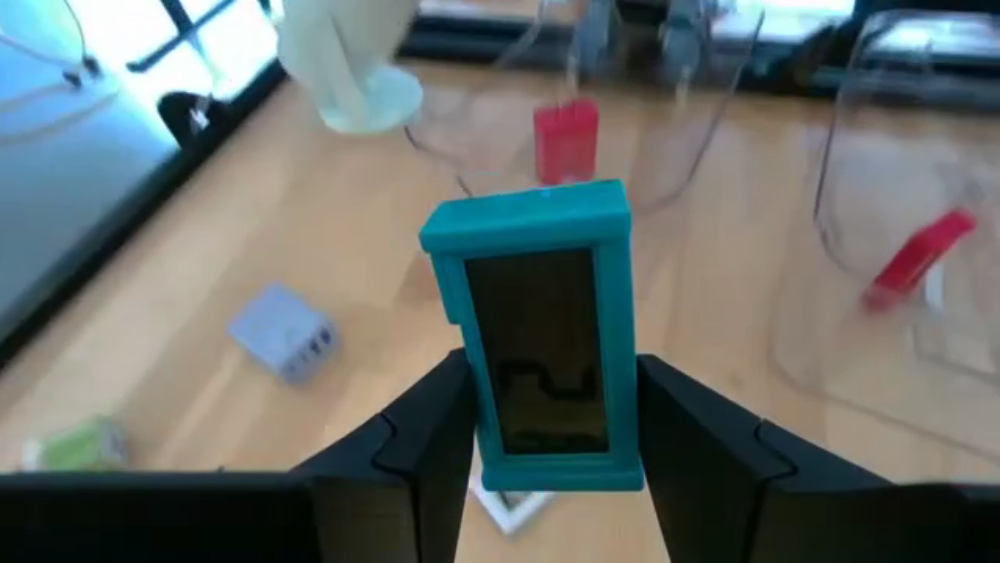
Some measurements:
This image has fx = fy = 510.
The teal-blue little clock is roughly 3.1cm across.
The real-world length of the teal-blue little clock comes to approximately 6.0cm.
